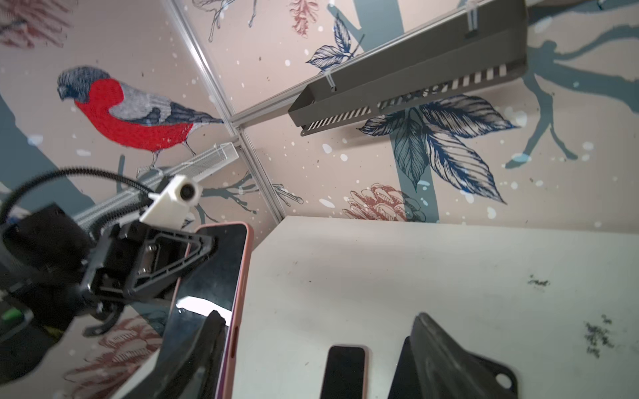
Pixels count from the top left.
| the phone at column 347, row 363 fingertip range (cm) | 37.0 |
